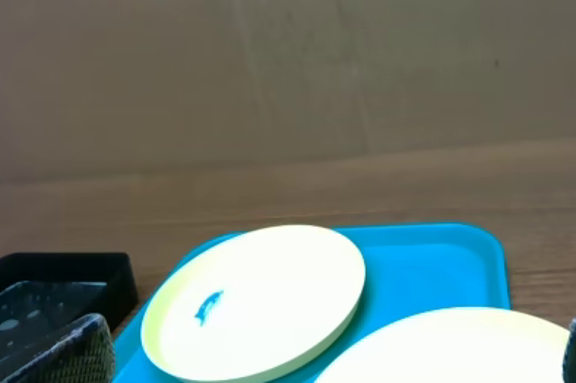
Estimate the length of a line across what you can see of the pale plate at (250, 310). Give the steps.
Actual span ≈ 18.3 cm
Edges: (148, 356), (362, 258)
Span in pixels = √((362 − 148)² + (356 − 258)²) = 235 px
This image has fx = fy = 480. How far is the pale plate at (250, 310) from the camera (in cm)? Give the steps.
Depth = focal length × actual span / span in pixels = 480 × 18.3 / 235 = 37.4 cm
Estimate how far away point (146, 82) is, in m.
0.70
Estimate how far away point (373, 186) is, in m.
0.56
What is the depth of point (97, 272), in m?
0.46
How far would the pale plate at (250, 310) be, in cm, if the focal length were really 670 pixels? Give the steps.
Depth = focal length × actual span / span in pixels = 670 × 18.3 / 235 = 52.2 cm
